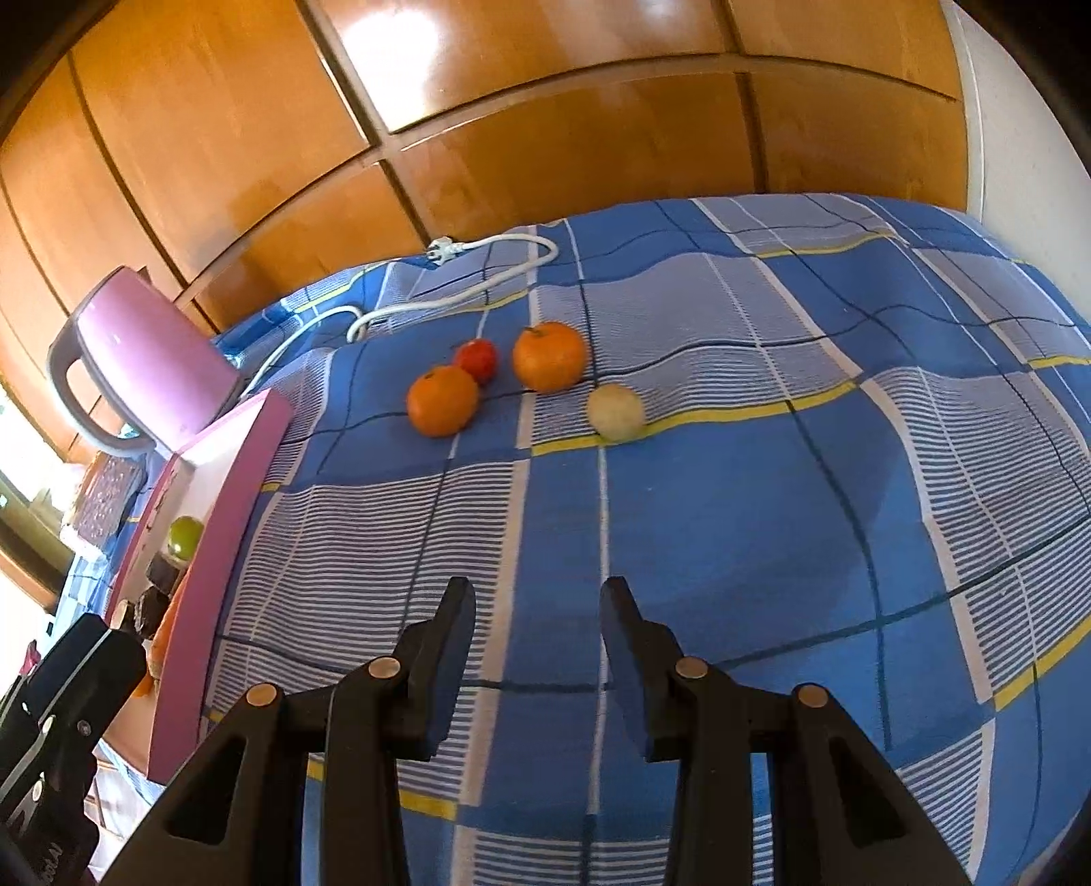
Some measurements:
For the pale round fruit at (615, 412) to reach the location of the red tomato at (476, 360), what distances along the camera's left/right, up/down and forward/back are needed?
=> left 6.8 cm, up 4.0 cm, forward 6.1 cm
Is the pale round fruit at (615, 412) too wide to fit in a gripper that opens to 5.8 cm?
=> no
